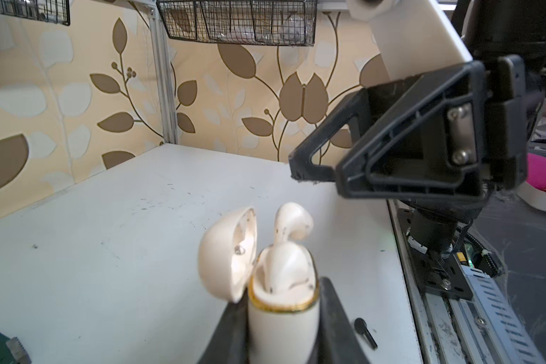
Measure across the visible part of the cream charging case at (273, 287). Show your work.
Physical span ≈ 3.7 cm
Edge pixels: (211, 294), (318, 283)
Apparent span = √((318 - 211)² + (294 - 283)²) = 108 px
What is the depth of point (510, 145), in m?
0.14
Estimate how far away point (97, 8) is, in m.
0.58
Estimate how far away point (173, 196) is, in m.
0.52
